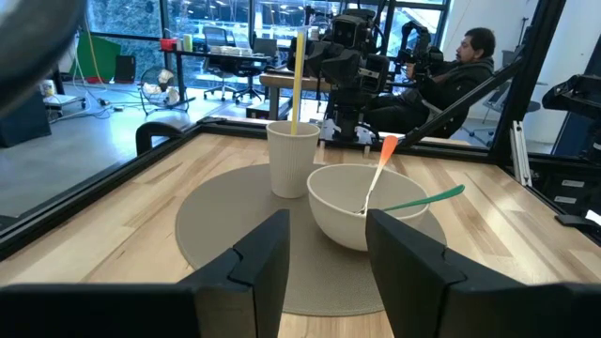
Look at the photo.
farther from camera: point 176,179 or point 490,114?
Point 490,114.
Give me the range from the camera to point 503,14. [feet] Roughly is fine.
Approx. 12 feet.
If I drew a straight line from point 197,33 to point 176,179, how long would it be? [feet] Roughly is fine.
Approx. 15 feet.
Can you tell me whether point 264,313 or point 194,115 is closer to the camera?
Point 264,313.
Determine the distance from point 264,313 to point 255,56. [feet] Roughly is fine.
Approx. 14 feet.
Please determine how far apart point 490,114 and point 503,14 are. [feet] Roughly is fine.
Approx. 4 feet.
